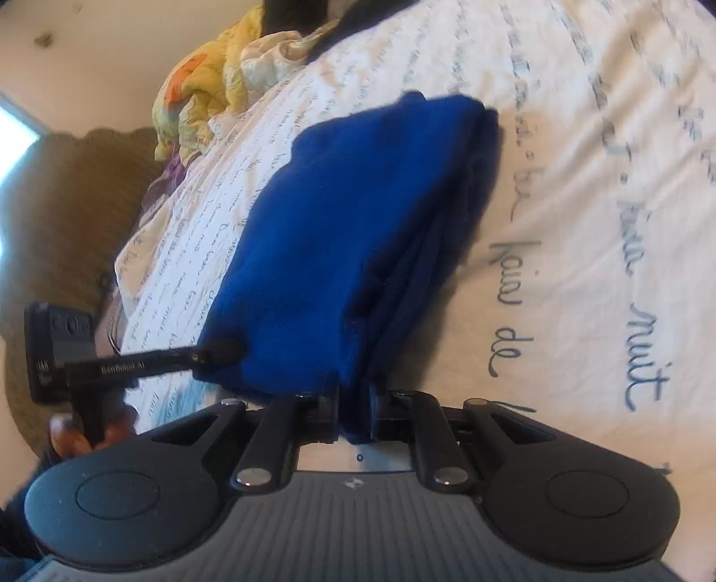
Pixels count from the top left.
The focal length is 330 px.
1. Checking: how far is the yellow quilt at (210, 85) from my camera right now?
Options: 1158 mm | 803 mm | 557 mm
803 mm
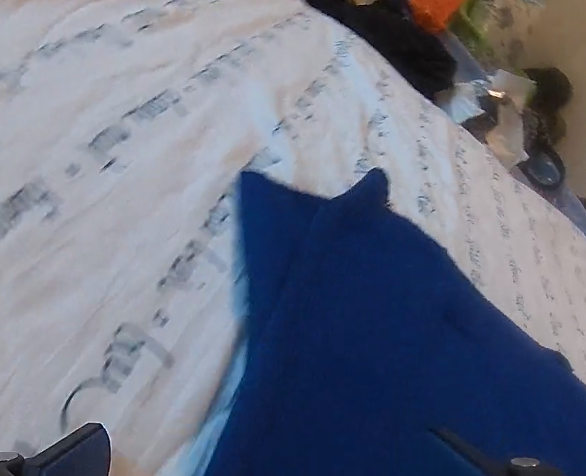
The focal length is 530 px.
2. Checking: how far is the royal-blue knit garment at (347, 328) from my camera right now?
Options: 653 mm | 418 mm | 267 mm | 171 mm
267 mm
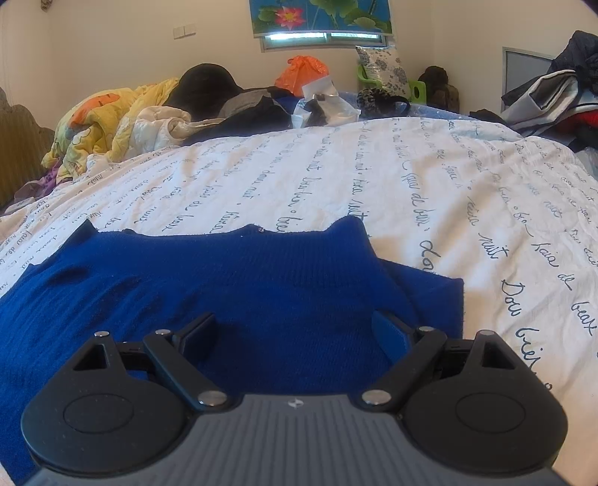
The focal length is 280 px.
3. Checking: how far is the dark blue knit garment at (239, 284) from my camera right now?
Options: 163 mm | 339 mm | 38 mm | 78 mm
163 mm
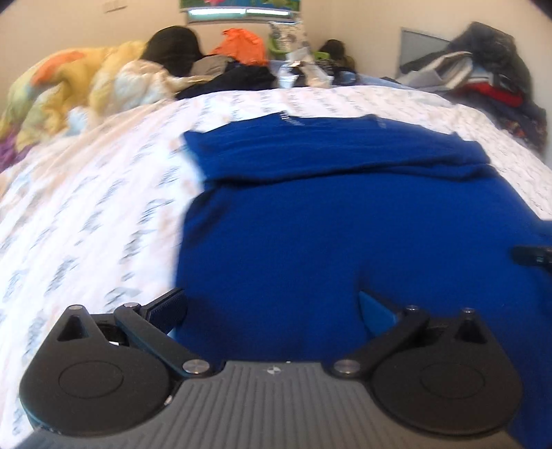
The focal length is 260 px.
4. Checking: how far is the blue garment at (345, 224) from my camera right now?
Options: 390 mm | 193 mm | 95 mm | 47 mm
193 mm
